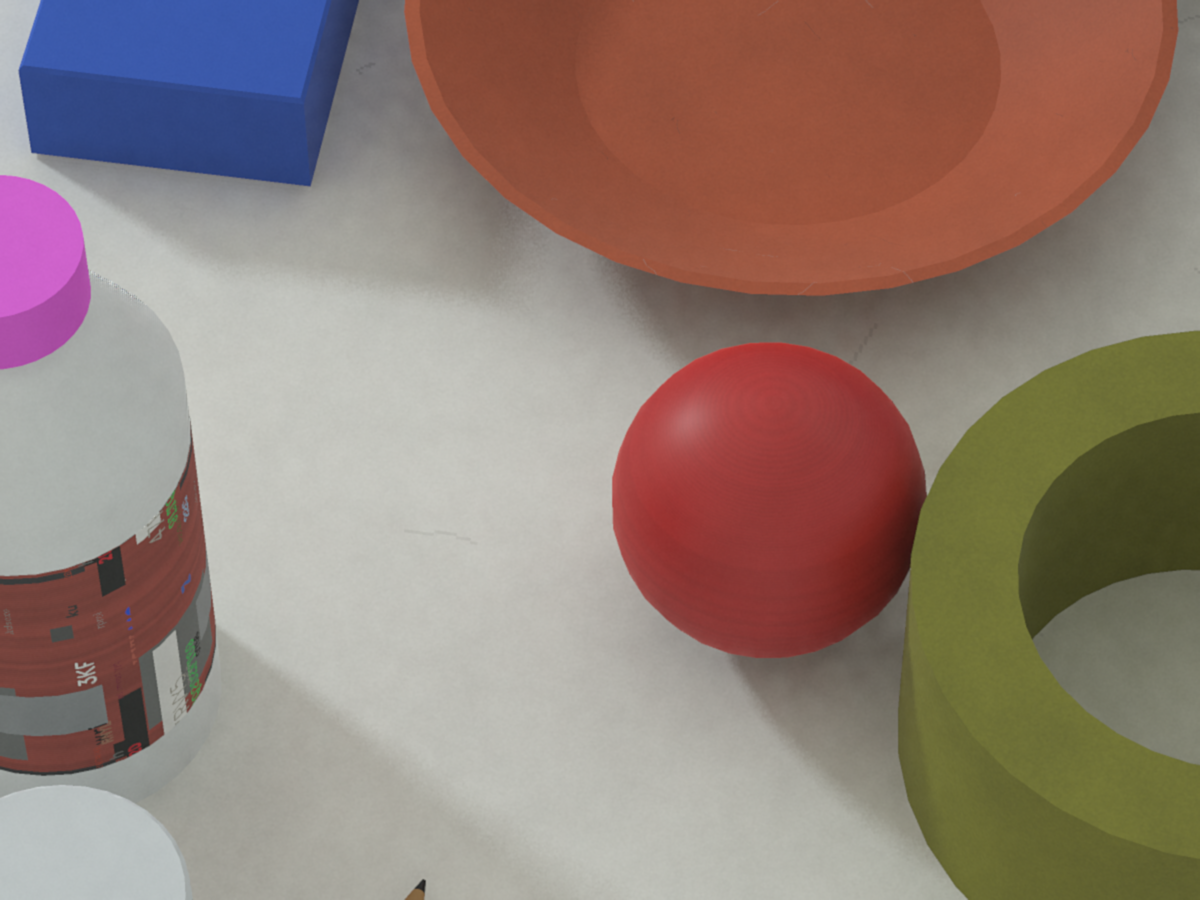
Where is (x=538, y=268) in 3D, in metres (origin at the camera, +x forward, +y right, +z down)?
(0.883, -0.012, -0.035)

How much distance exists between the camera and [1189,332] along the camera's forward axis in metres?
0.811

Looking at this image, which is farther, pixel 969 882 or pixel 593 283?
pixel 593 283

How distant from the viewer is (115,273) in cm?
88.3

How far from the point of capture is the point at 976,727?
2.493 ft

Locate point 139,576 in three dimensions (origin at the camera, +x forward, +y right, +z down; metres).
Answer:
(0.761, -0.077, 0.021)

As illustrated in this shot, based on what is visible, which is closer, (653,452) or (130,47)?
(653,452)

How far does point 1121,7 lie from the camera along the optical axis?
90.0 cm

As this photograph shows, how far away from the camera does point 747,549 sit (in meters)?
0.787

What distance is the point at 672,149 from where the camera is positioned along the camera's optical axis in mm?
896

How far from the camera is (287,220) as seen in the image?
89.1 centimetres

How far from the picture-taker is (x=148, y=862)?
73.2 centimetres

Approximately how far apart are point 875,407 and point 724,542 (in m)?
0.038

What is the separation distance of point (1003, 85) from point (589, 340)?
0.103 m

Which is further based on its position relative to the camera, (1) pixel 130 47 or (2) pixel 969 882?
(1) pixel 130 47

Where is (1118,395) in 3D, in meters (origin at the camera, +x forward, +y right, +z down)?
(0.803, 0.092, -0.010)

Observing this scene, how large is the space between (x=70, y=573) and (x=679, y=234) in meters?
0.173

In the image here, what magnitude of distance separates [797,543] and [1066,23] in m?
0.168

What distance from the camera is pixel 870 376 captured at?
2.843ft

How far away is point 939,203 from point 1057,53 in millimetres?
45

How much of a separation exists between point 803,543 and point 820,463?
0.014m
